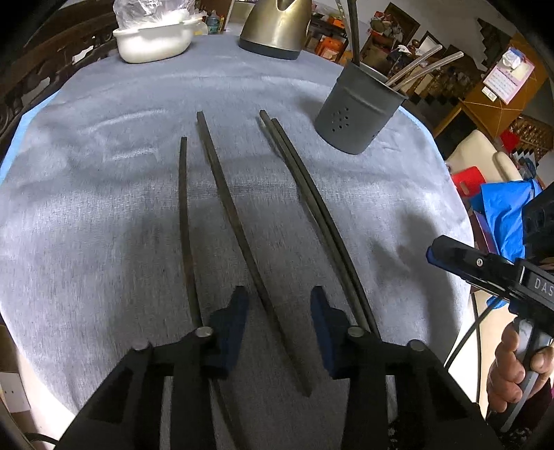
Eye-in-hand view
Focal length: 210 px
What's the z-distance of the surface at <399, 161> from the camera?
27.7 cm
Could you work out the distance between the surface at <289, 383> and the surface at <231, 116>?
24.9 cm
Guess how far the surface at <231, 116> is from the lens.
20.3 cm
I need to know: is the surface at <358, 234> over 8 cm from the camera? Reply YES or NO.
YES
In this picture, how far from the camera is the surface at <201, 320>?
11.4 cm
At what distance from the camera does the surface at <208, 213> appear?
14.5 cm
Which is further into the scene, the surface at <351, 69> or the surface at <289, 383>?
the surface at <351, 69>
